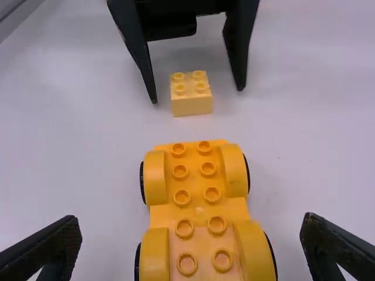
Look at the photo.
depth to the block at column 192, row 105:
18.4 centimetres
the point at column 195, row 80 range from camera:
19.0 centimetres
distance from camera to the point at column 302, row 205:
14.0 centimetres
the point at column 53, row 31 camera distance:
30.6 centimetres
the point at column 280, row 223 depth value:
13.4 centimetres
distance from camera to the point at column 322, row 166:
15.7 centimetres
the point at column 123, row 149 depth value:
17.3 centimetres
